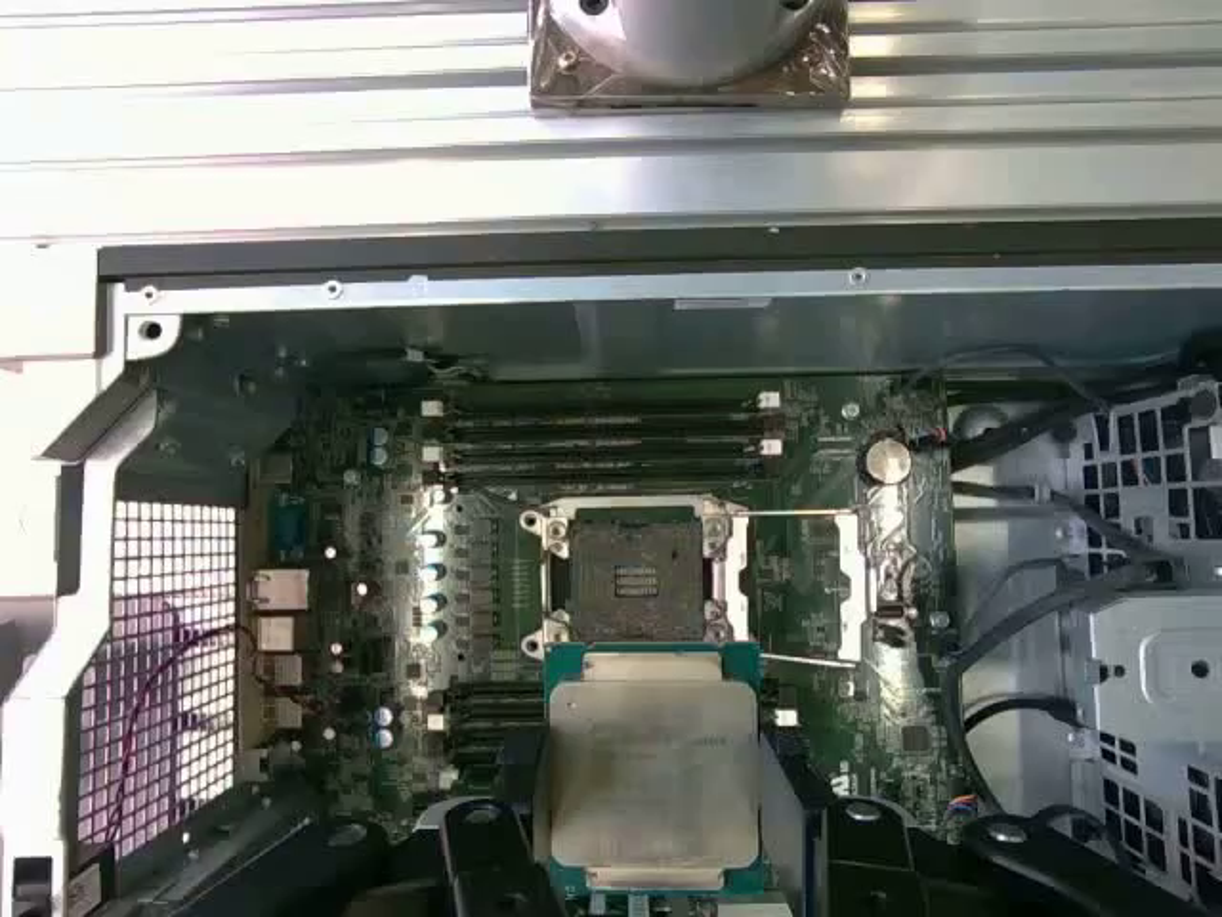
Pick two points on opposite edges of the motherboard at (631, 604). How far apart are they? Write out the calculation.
True size ≈ 28.2 cm
Edges: (299, 608), (949, 601)
Size in the image = √((949 - 299)² + (608 - 601)²) = 650 px
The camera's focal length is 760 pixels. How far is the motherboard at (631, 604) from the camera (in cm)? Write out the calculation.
Distance from the camera = focal length × true size / size in the image = 760 × 28.2 / 650 = 33.0 cm
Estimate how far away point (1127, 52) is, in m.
0.38
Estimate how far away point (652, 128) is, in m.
0.38
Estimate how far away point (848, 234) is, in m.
0.20
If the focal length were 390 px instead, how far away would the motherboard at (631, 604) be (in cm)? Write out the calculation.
Distance from the camera = focal length × true size / size in the image = 390 × 28.2 / 650 = 16.9 cm
